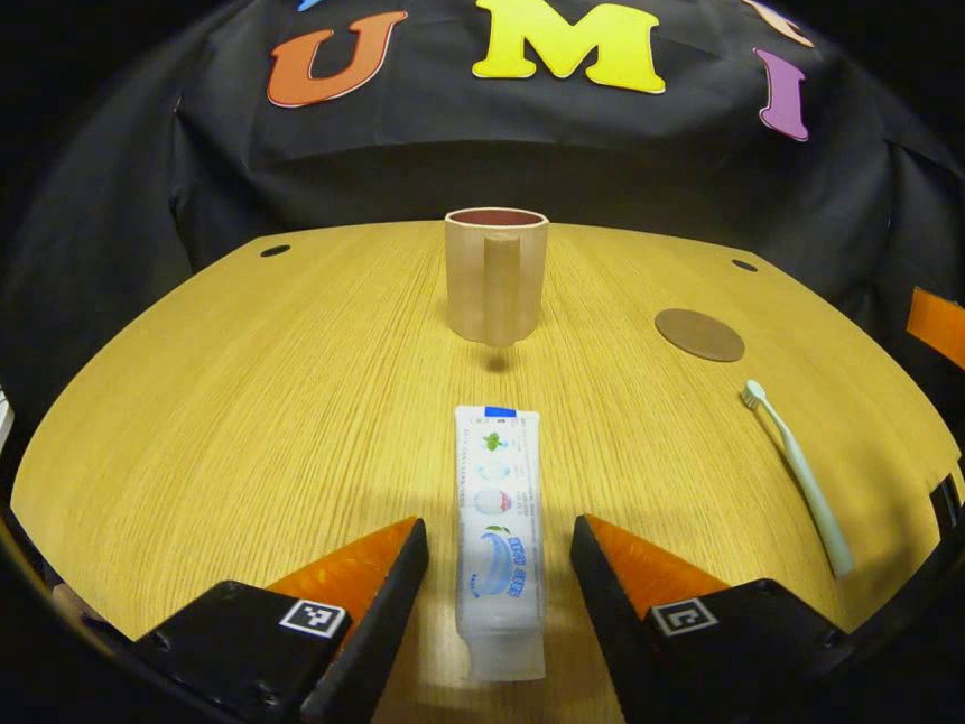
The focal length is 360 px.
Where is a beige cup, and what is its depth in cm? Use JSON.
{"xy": [497, 272], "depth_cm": 19.8}
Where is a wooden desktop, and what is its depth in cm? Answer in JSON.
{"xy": [239, 420], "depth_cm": 18.7}
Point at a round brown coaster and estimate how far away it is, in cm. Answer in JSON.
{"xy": [698, 334], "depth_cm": 30.3}
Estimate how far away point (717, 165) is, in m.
0.46
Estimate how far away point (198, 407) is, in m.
0.19
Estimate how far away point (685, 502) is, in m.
0.16
